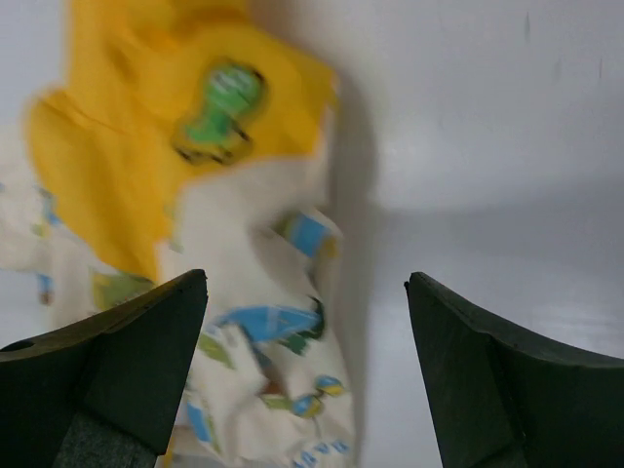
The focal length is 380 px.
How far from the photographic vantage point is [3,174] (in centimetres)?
38.3

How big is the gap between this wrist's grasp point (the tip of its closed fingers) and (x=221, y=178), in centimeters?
8.3

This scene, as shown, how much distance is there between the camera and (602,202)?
7.98 inches

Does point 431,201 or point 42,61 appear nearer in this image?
point 431,201

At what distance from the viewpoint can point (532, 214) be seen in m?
0.216

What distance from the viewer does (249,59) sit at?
0.650 feet

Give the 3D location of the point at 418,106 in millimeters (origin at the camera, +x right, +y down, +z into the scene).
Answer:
(58, -74, 227)

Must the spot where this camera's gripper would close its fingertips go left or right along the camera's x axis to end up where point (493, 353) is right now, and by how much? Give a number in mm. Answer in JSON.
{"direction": "right", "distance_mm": 40}

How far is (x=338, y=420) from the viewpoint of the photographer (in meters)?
0.253

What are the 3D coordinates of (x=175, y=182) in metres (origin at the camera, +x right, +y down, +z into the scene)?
(-0.081, -0.027, 0.211)

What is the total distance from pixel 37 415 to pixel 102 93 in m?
0.292

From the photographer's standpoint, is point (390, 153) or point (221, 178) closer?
point (221, 178)

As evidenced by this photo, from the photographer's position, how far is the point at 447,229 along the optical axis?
236 millimetres

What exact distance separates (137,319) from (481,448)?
0.085 m

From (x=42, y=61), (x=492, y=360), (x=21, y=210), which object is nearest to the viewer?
(x=492, y=360)

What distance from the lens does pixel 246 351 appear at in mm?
221

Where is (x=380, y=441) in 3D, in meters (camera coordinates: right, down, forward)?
(0.045, 0.158, 0.285)

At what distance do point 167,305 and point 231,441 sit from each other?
21.2 centimetres

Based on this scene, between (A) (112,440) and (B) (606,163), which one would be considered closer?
(A) (112,440)

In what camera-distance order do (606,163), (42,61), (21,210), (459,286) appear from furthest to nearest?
(21,210) > (42,61) > (459,286) > (606,163)

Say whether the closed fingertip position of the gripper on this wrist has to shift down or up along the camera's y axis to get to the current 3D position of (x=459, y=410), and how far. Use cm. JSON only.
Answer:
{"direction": "down", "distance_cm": 2.5}

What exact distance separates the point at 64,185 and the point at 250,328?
0.209m

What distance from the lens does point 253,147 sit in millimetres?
200

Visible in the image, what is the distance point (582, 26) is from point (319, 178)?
0.153 metres

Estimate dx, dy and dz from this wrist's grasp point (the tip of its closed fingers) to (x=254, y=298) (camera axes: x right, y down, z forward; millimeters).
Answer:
(-29, 17, 54)

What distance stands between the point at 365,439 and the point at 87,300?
0.288m

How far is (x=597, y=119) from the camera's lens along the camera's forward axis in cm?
19.6
